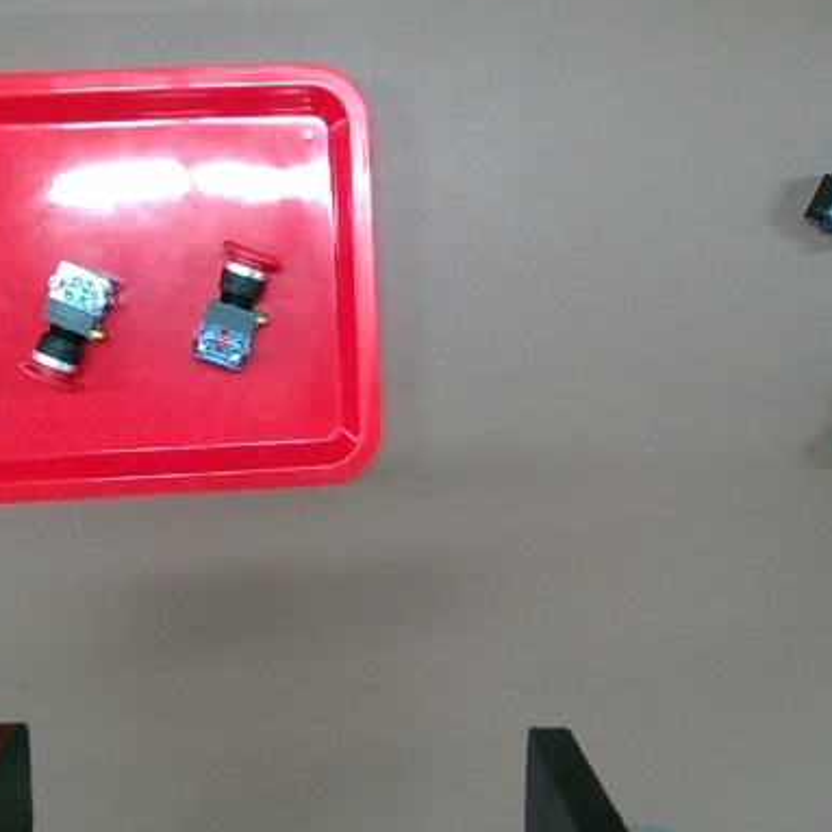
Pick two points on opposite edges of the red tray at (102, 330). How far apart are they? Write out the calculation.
True size ≈ 26.0 cm
Edge pixels: (91, 73), (110, 494)
Apparent size = √((110 − 91)² + (494 − 73)²) = 421 px
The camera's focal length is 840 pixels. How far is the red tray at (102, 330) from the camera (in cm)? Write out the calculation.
Depth = focal length × true size ÷ apparent size = 840 × 26.0 ÷ 421 = 51.9 cm
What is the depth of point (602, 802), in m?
0.123
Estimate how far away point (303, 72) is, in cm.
51.0
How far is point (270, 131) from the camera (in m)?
0.542
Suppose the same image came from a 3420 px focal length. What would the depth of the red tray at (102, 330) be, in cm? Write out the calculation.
Depth = focal length × true size ÷ apparent size = 3420 × 26.0 ÷ 421 = 211.2 cm
